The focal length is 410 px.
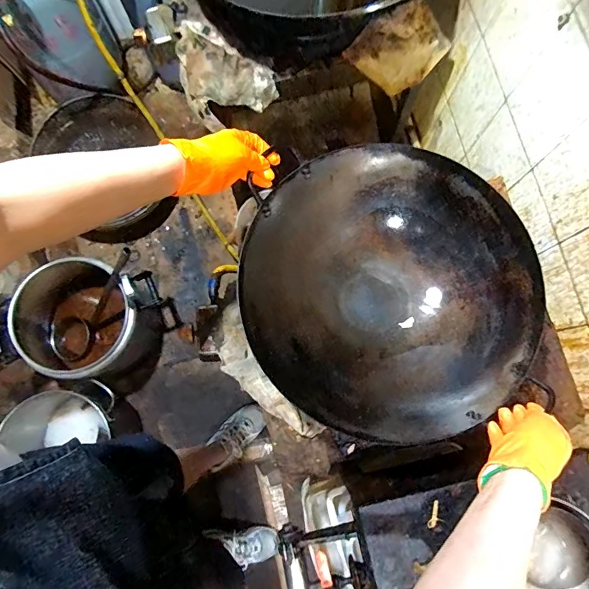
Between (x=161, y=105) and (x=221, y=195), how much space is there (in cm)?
49.8

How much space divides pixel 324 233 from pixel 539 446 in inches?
17.10

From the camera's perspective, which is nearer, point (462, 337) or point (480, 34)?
point (462, 337)

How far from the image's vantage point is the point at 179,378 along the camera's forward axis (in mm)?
1445

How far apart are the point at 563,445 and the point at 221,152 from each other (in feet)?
1.724

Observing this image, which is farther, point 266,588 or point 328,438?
point 266,588

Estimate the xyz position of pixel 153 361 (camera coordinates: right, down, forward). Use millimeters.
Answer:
(-481, 229, 1412)

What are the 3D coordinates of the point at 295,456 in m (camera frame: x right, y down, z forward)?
(0.001, 0.277, 0.707)

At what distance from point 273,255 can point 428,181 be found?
29.8 centimetres

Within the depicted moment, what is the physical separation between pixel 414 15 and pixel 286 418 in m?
0.870

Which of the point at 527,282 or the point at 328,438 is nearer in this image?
the point at 527,282

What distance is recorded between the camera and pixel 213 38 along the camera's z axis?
2.824ft

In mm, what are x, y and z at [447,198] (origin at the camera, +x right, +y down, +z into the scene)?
(260, -163, 703)

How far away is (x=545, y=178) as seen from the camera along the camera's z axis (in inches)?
29.28

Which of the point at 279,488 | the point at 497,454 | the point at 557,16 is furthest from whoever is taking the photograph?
the point at 279,488

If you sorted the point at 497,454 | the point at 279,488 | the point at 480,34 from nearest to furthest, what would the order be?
1. the point at 497,454
2. the point at 480,34
3. the point at 279,488

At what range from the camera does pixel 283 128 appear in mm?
1459

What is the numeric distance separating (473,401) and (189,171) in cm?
49.1

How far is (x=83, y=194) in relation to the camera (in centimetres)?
40.9

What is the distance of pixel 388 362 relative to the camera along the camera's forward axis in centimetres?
69.9

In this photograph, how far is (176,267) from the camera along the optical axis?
1.473 m

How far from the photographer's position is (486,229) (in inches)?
26.85

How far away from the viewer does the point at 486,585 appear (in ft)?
1.085
